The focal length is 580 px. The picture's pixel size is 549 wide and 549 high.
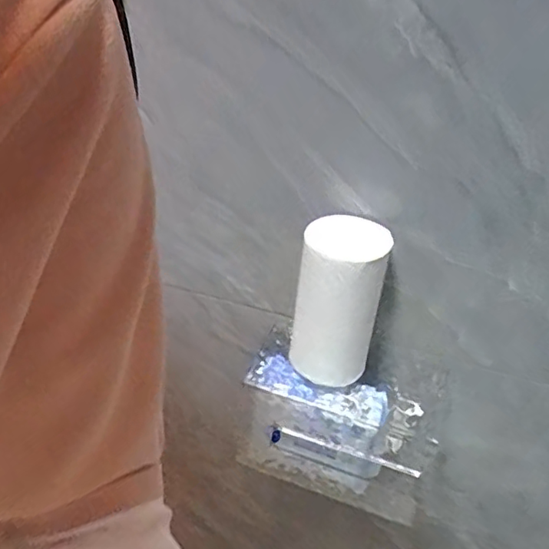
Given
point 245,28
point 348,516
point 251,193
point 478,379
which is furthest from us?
point 348,516

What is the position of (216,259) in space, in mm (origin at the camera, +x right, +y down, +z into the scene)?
(-52, -14, 525)

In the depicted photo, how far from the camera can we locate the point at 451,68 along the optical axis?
0.38m

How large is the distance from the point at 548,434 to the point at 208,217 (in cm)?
37.8

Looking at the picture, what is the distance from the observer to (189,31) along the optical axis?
410mm

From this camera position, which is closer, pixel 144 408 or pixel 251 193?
pixel 144 408

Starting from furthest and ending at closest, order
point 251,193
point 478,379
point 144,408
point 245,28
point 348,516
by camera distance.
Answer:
point 348,516 > point 478,379 > point 251,193 > point 245,28 > point 144,408

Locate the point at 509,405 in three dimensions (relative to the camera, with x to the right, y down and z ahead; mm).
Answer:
(219, 122, 536)

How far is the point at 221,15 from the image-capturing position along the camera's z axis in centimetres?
40.3

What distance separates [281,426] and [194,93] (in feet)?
0.94

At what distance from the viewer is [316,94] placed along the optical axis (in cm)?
42.3

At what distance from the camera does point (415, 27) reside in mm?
369

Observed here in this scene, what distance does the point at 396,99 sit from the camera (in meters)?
0.41

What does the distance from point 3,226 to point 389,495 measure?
1.365 feet

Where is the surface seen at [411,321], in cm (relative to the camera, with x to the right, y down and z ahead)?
(12.1, 4.1, 50.5)

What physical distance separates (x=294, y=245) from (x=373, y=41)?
0.573 feet

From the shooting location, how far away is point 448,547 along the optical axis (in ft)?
2.16

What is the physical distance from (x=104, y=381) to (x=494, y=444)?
0.44 m

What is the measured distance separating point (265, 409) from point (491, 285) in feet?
0.71

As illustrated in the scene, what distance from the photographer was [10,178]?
0.19 m

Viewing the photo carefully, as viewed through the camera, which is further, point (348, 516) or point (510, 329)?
point (348, 516)

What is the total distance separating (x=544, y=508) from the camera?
605mm

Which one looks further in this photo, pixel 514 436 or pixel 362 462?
pixel 514 436
